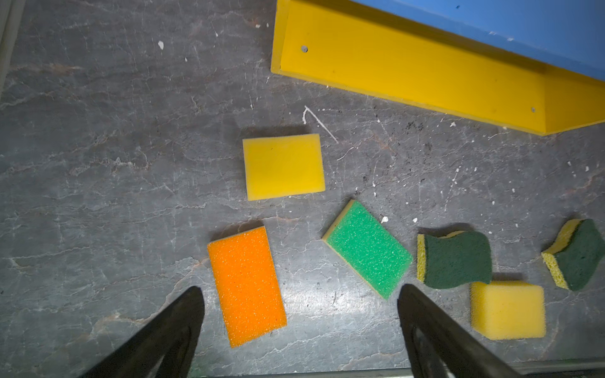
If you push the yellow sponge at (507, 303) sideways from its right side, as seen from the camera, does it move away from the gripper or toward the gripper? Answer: toward the gripper
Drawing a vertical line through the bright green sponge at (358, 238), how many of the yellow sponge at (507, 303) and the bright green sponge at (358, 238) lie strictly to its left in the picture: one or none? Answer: none
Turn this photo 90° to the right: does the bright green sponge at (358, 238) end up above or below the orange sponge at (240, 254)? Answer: below
